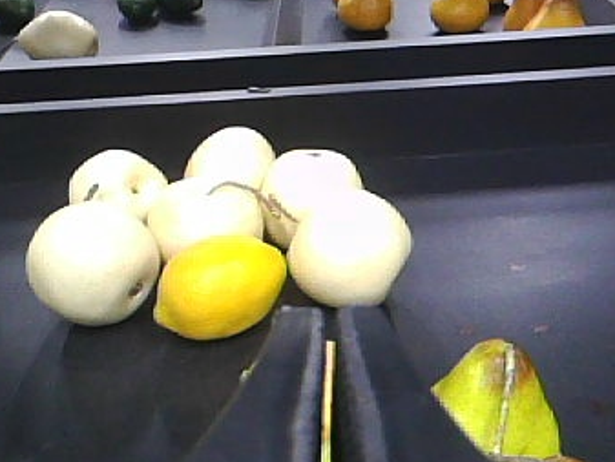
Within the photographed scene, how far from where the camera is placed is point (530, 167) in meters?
0.825

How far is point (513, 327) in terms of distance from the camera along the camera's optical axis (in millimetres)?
607

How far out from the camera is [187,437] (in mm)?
533

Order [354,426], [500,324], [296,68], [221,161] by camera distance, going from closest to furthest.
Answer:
[354,426]
[500,324]
[221,161]
[296,68]

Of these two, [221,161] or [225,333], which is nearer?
[225,333]

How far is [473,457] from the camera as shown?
3.30 inches

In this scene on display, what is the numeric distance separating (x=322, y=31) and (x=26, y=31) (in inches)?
15.25

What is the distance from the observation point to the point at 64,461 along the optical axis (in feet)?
1.707

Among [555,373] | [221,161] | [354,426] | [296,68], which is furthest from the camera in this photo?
[296,68]

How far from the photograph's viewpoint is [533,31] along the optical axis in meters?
0.933

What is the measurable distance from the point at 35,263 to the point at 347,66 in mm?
432

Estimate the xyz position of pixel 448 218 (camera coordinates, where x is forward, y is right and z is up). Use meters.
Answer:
(0.746, 0.116, 0.010)

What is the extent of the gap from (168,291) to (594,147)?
468 millimetres

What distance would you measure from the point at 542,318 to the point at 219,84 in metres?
0.448

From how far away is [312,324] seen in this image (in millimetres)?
115

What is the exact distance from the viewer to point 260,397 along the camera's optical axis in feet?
0.307

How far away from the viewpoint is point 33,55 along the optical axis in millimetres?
1067

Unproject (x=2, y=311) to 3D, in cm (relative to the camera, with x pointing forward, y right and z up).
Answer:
(65.6, -21.7, -5.6)

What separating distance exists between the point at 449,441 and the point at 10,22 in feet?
4.283

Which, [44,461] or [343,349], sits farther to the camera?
[44,461]

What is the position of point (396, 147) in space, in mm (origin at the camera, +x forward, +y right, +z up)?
(852, 84, 80)

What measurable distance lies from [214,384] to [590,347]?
0.787 feet
